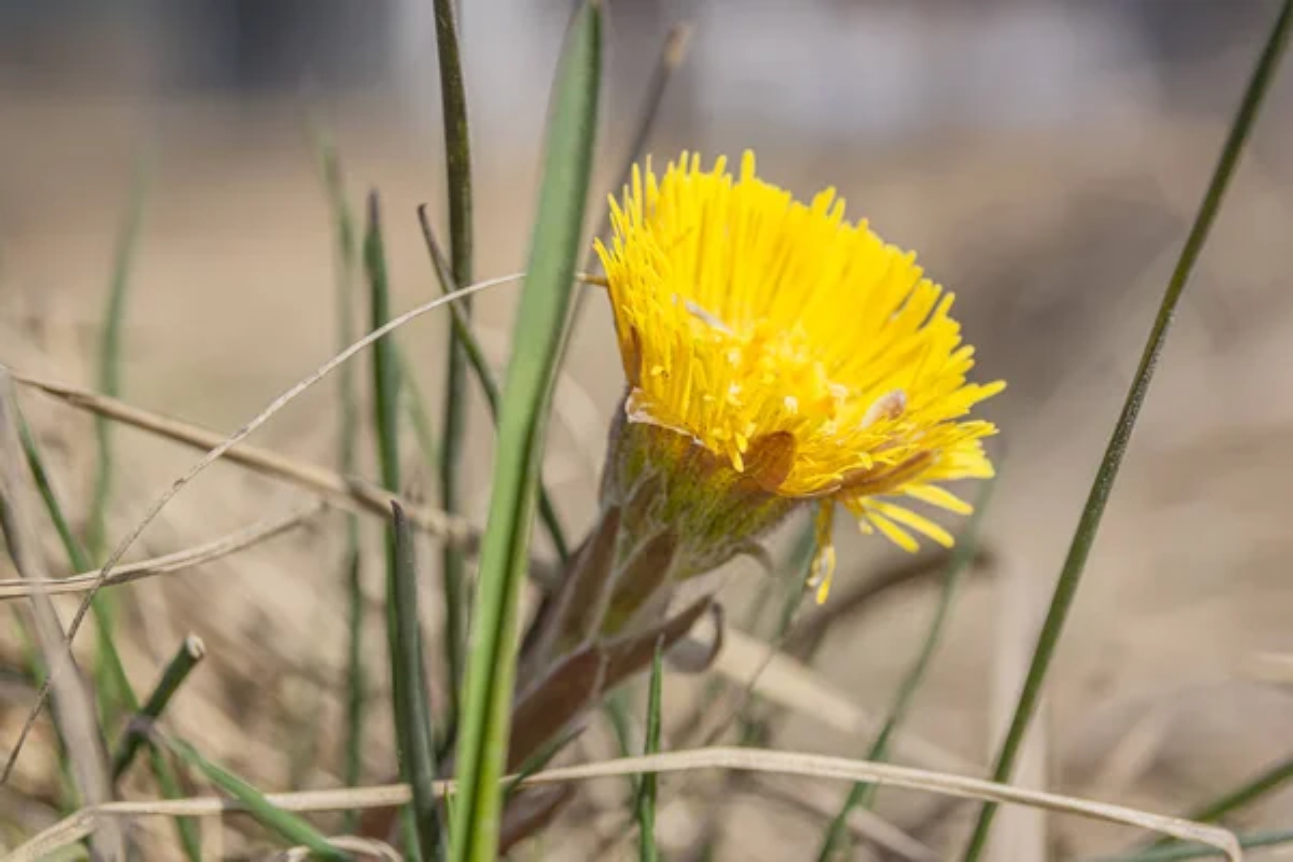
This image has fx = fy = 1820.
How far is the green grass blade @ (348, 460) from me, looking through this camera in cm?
approximately 13.2 centimeters

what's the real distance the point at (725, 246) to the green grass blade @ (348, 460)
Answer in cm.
approximately 4.3 centimeters

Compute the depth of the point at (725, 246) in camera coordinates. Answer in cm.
approximately 10.0 centimeters

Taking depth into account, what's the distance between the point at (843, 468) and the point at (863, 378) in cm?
approximately 1.1 centimeters

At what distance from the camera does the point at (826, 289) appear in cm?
approximately 10.2 centimeters

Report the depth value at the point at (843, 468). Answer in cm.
approximately 9.1 centimeters

